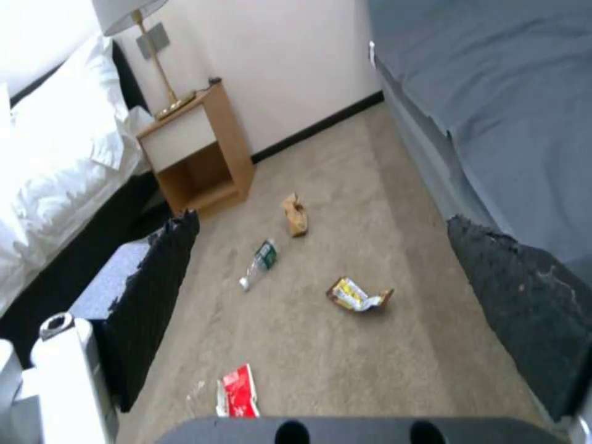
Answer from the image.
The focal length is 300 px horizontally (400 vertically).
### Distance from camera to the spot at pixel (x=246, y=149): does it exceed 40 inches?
yes

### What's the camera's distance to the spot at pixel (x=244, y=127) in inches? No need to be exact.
72 inches

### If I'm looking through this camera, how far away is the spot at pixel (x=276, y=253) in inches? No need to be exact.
44 inches

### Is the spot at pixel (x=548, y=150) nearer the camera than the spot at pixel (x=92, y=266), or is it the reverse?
the spot at pixel (x=548, y=150)

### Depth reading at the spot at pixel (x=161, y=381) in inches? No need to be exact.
36 inches

